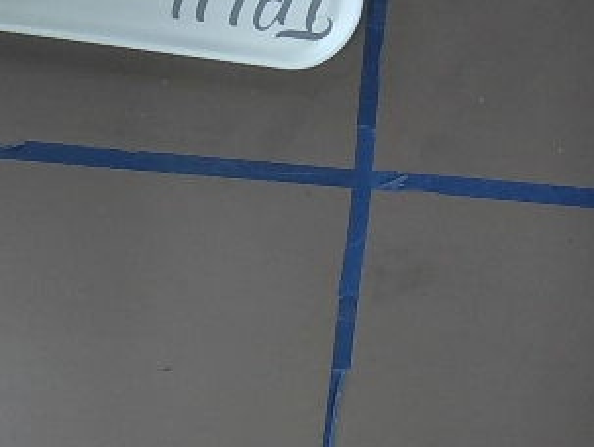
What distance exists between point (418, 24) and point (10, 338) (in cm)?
26.4

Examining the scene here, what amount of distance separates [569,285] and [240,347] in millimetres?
177

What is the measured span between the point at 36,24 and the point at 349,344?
228 mm

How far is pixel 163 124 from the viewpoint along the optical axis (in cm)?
46.3

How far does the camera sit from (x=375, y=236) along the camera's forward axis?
1.567 feet

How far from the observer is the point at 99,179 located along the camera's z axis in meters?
0.46

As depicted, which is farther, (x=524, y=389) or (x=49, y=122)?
(x=524, y=389)

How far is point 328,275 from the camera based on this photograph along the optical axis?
0.48 m

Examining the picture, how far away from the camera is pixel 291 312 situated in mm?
479

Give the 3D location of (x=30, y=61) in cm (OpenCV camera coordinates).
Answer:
(-13.4, -8.1, 45.6)

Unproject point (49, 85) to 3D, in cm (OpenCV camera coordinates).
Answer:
(-12.4, -7.0, 45.7)

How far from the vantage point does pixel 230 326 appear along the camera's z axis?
477 mm

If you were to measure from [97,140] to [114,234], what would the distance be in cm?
4.9

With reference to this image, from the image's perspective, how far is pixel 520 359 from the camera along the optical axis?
490 mm

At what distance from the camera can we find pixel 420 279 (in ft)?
1.58

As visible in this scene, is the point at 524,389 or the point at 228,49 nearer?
the point at 228,49

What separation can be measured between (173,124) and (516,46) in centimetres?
17.8

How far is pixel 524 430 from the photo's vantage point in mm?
494

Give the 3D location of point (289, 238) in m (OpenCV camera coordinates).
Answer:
(-0.004, 0.008, 0.474)

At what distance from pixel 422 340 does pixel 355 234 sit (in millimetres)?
67
